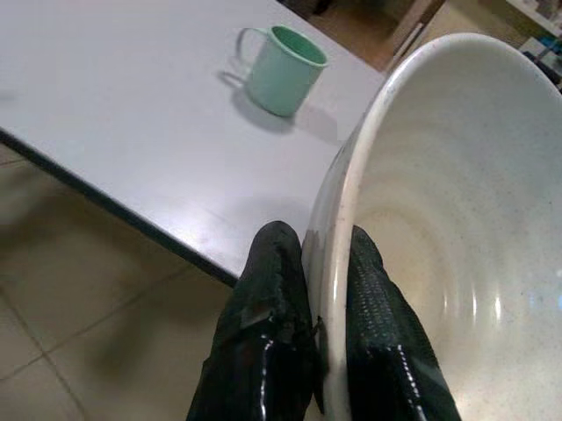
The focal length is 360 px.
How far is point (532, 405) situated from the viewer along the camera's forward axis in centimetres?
14.2

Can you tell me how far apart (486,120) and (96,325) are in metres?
0.903

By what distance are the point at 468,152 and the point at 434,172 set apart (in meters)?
0.016

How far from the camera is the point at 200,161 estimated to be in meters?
0.322

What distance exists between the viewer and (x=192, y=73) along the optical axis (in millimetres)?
413

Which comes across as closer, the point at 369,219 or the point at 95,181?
the point at 369,219

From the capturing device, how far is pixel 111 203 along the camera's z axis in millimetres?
252

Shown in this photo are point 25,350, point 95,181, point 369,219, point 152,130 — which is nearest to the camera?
point 369,219

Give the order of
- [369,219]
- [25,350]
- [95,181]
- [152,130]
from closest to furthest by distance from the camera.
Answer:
[369,219], [95,181], [152,130], [25,350]

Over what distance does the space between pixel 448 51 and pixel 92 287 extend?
951 mm

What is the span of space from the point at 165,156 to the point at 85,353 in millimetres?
685

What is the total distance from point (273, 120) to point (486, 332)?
0.332 m

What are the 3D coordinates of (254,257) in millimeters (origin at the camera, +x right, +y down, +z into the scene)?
(-6, 10, 74)

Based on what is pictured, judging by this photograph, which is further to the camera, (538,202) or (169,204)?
(169,204)

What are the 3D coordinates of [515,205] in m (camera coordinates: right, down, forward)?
(0.101, -0.001, 0.153)

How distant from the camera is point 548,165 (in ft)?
0.462

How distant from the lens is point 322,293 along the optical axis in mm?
62

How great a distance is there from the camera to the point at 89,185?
0.250 meters

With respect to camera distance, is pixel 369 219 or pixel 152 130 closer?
pixel 369 219

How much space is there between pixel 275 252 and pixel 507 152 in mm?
122

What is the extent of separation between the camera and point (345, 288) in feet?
0.204

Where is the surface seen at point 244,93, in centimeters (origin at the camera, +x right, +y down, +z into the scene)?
(-4.7, -14.1, 43.4)

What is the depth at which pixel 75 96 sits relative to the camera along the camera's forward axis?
30.1 centimetres
